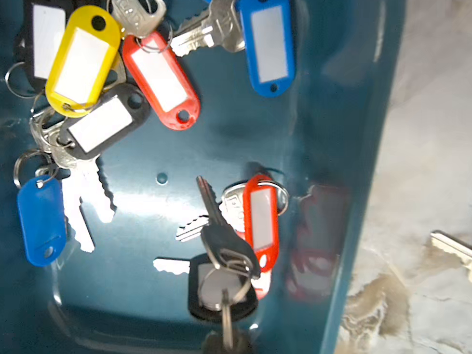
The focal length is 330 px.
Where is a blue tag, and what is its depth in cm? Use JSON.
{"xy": [41, 212], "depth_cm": 16.7}
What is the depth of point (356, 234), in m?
0.114
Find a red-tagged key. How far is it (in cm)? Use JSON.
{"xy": [154, 67], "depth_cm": 15.3}
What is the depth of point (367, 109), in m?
0.104
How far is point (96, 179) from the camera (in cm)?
17.6
